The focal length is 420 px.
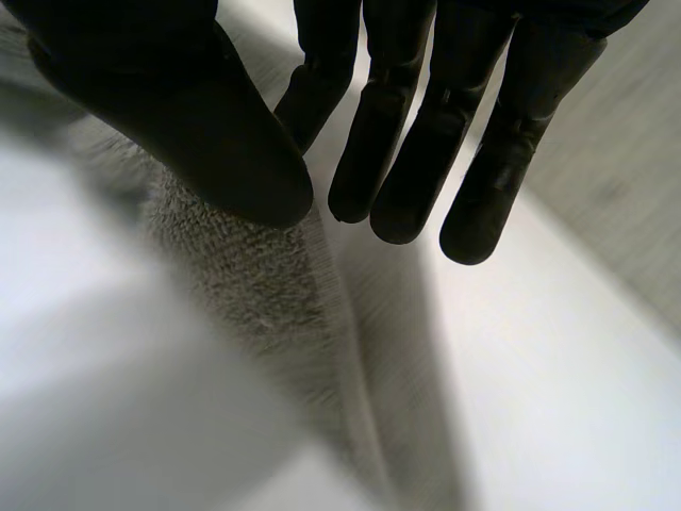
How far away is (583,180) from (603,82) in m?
0.119

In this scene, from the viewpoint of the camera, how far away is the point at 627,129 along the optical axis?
19.71 inches

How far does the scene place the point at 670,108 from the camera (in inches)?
18.54

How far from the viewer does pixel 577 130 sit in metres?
0.534

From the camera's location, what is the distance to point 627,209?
1.689 feet

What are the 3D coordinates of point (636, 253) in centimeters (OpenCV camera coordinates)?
(37.3, 0.2, 51.6)

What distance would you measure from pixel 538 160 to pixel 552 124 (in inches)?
1.92

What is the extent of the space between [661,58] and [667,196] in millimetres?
156

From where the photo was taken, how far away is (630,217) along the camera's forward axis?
1.687 feet

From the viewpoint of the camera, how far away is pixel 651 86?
0.479 meters

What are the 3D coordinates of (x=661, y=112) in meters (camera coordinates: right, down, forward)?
(0.373, -0.161, 0.477)

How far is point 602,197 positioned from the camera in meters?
0.529

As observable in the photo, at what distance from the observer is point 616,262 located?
0.529m

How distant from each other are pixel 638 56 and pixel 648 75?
0.079 feet

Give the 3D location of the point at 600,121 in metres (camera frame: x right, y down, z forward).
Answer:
(0.328, -0.162, 0.517)

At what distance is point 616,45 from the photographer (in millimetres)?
493
